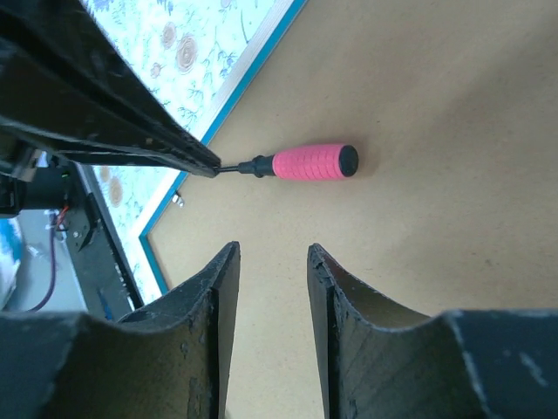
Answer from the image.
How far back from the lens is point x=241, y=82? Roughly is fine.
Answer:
Somewhere near 11 in.
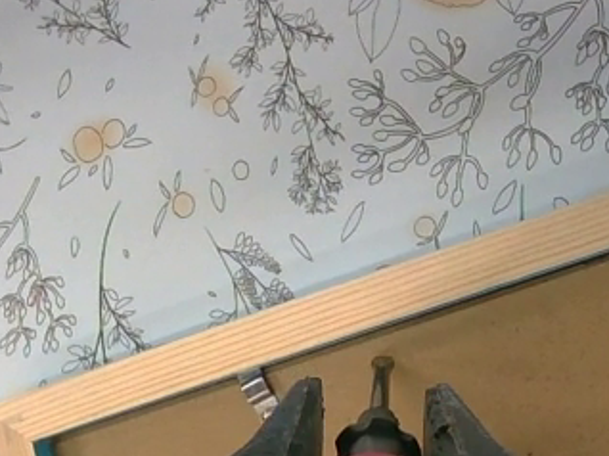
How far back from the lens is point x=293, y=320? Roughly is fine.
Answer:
Somewhere near 9 in.
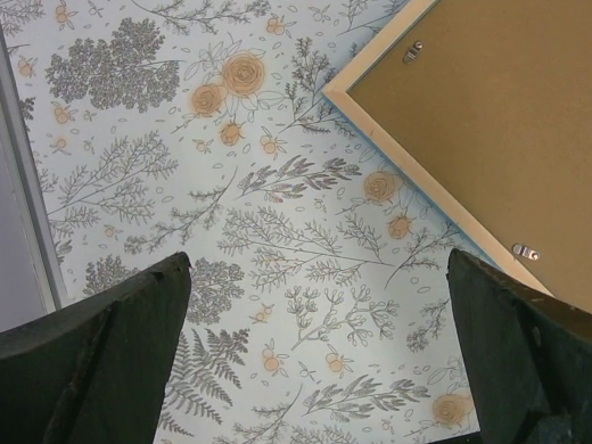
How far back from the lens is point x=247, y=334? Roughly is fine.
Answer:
Somewhere near 16 in.
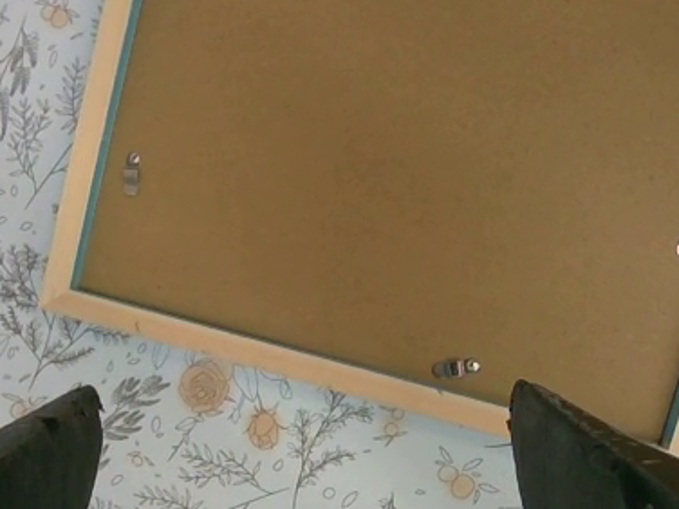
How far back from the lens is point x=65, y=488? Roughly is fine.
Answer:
Somewhere near 5 in.
